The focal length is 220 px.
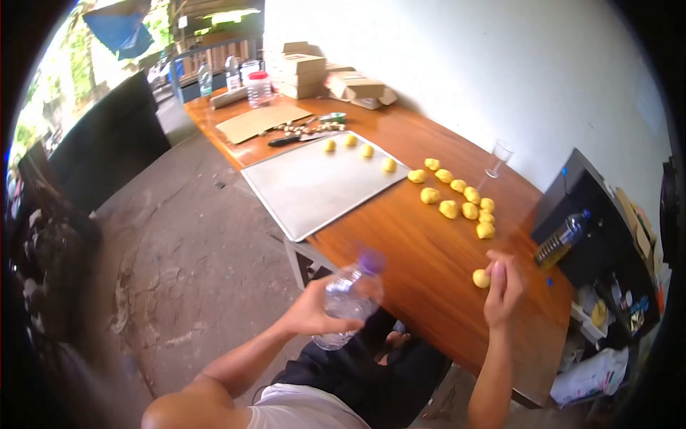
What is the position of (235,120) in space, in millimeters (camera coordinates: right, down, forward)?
(-498, -432, 877)

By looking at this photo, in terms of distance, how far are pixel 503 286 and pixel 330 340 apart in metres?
0.288

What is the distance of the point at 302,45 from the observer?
1135mm

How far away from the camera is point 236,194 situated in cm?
171.0

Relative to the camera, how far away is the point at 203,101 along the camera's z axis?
100.6cm

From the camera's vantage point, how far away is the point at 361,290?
0.347 meters

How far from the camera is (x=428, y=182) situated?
2.222 ft

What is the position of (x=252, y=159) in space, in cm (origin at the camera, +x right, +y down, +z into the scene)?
(-29.9, -17.7, 67.8)

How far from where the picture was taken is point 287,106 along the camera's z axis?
39.94 inches

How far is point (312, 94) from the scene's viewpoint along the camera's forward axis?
1.062 m

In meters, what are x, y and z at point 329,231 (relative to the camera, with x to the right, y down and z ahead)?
(-0.030, 0.043, 0.517)

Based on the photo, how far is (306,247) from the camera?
2.521 ft

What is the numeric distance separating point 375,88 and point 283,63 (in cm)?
51.1

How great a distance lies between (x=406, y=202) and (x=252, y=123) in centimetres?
71.5

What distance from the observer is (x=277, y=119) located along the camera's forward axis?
880mm

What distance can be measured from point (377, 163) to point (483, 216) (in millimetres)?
380

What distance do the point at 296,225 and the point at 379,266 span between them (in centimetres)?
21.4

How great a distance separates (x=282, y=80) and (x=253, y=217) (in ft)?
3.171
